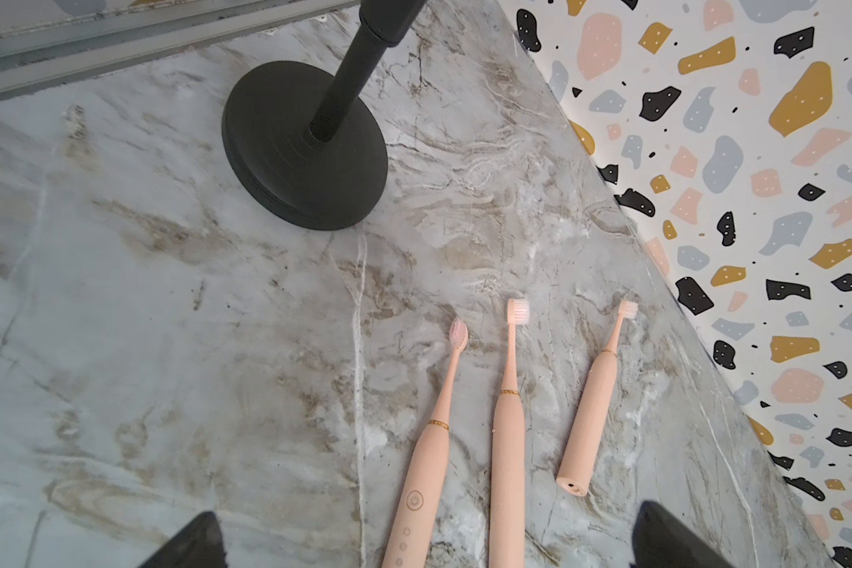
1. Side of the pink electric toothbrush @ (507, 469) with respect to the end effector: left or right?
right
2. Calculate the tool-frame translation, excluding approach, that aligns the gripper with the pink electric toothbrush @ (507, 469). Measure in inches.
2.4 to the right; 5.7 down
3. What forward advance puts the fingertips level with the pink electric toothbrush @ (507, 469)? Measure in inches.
5.8
